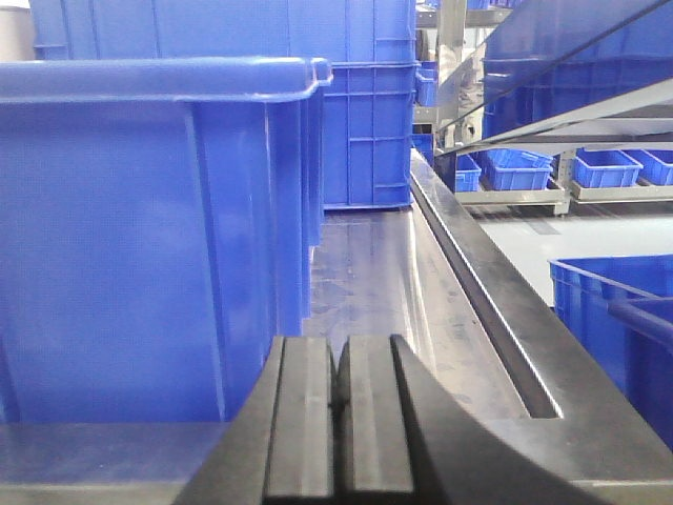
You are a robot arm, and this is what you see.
From the viewpoint of this photo, the spot at 270,329 is ten inches away.
Between the spot at 33,174 and the spot at 444,24, the nearer to the camera turns out to be the spot at 33,174.
Measured from the camera, the spot at 271,189 is nine inches away.
In this image, the depth of the spot at 118,343 is roughly nine inches.
The camera is separated from the spot at 211,150 by eight inches.
The spot at 498,275 appears at a camera distance of fifteen inches.
